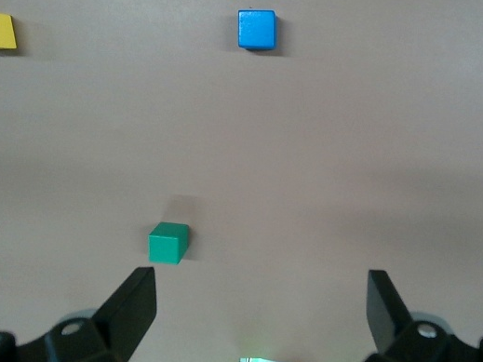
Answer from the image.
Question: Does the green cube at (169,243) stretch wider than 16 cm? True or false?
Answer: false

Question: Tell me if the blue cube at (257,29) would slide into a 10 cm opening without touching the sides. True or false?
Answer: true

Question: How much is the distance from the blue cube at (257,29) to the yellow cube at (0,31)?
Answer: 38.7 cm

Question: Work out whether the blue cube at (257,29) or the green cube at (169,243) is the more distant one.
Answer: the green cube

